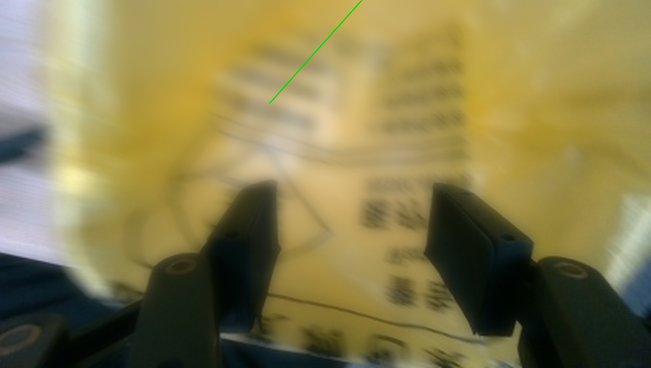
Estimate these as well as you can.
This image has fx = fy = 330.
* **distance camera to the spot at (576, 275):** 0.066 m
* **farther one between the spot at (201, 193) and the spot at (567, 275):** The spot at (201, 193)
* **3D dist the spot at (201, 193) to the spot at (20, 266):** 0.165 m
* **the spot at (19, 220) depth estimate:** 0.239 m
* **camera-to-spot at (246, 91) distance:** 0.214 m
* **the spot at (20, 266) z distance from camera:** 0.260 m
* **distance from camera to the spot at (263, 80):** 0.212 m
